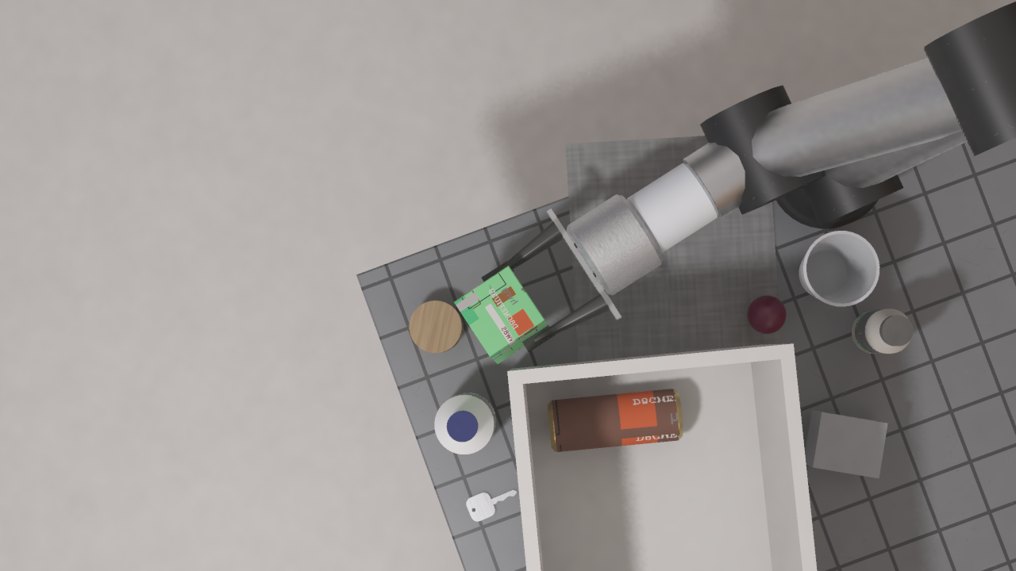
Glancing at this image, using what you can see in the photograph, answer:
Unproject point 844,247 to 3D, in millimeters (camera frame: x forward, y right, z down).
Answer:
(1674, 340, -39)

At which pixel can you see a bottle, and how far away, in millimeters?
[882, 331], 1597 millimeters

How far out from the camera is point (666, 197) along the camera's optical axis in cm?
157.9

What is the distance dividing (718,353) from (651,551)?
0.991 feet

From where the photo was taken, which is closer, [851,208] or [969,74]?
[969,74]

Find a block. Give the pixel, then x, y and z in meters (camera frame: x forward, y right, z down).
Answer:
(845, 444), at (1.650, 0.337, 0.159)

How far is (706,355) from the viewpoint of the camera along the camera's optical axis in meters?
1.497

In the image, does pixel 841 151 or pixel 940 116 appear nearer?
pixel 940 116

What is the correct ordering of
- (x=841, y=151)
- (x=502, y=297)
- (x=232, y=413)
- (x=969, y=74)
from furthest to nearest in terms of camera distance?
(x=232, y=413), (x=502, y=297), (x=841, y=151), (x=969, y=74)

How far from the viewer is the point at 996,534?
1.704 m

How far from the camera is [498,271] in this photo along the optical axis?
1612 millimetres

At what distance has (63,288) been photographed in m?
2.338

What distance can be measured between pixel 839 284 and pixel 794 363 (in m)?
0.246

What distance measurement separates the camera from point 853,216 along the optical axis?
1684 mm

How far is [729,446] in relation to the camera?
1709mm

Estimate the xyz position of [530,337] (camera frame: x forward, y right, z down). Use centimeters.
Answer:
(160.0, 2.2, 5.0)

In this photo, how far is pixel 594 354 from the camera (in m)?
1.718

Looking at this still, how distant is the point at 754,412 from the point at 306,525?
2.744 feet

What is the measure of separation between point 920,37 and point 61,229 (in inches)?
48.89
